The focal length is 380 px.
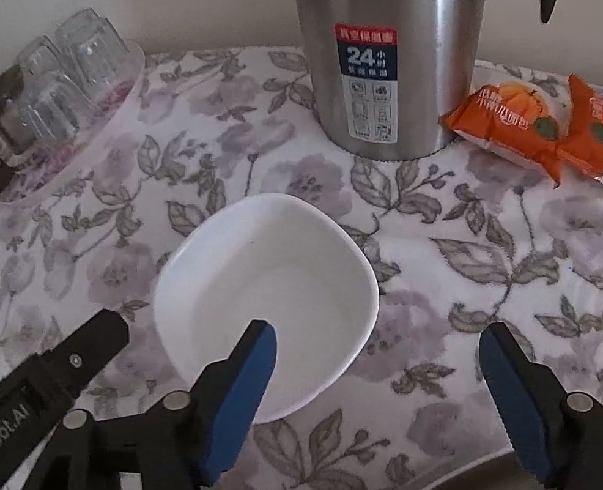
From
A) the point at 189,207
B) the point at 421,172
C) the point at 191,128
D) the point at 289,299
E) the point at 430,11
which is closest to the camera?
the point at 430,11

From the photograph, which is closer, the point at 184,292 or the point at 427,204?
the point at 184,292

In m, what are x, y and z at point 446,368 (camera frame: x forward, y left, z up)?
(0.201, -0.083, -0.074)

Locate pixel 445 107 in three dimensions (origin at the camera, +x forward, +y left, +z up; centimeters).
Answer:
(23.3, -9.7, 9.5)

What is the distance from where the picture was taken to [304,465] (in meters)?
0.192

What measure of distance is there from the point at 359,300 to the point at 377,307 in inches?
0.45

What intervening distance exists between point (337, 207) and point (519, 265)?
132mm

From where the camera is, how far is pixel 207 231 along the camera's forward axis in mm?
206

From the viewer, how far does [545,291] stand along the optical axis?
0.204 meters

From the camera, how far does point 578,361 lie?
0.179 m

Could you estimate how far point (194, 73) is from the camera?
38.3 centimetres

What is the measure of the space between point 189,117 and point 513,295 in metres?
0.322

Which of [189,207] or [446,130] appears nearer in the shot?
[446,130]

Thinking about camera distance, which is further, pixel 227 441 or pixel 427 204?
pixel 427 204

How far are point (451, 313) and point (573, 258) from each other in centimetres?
9.8

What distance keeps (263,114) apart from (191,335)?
8.26 inches

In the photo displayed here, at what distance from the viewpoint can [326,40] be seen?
0.660 ft

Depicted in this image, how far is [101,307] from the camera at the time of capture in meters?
0.269

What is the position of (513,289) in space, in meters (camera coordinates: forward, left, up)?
(0.210, -0.133, -0.030)

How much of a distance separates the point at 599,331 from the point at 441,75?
0.199 m

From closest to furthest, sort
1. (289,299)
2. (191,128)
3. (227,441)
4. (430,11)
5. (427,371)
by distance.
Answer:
(227,441) < (430,11) < (427,371) < (289,299) < (191,128)

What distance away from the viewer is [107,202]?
0.320 meters

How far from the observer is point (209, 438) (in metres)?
0.070
